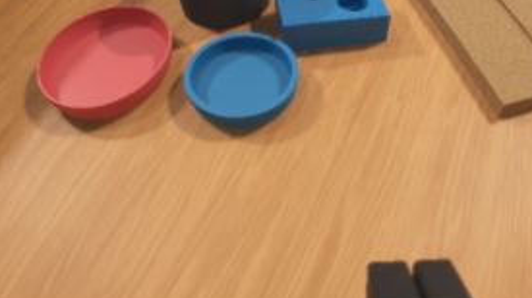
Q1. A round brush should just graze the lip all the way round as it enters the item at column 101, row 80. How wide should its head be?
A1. 10.2 cm.

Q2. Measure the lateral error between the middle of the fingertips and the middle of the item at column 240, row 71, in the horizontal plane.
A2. 19.0 cm.

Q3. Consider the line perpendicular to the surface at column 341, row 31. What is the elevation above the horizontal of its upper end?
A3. 0 degrees.

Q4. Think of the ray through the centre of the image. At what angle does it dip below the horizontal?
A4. 56 degrees.

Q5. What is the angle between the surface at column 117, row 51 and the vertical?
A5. 90 degrees.

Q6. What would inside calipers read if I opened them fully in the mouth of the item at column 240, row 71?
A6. 6.8 cm.

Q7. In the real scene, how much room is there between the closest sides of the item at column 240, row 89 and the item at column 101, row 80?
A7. 1.5 cm.

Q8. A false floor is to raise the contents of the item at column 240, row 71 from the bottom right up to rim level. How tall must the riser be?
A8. 1.2 cm.

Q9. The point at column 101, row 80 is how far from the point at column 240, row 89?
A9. 10.6 cm.

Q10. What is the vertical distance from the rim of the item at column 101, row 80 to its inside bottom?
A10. 1.6 cm.

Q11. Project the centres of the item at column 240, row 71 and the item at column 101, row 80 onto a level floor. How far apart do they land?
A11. 10.5 cm.

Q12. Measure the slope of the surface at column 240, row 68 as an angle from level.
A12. 0 degrees.

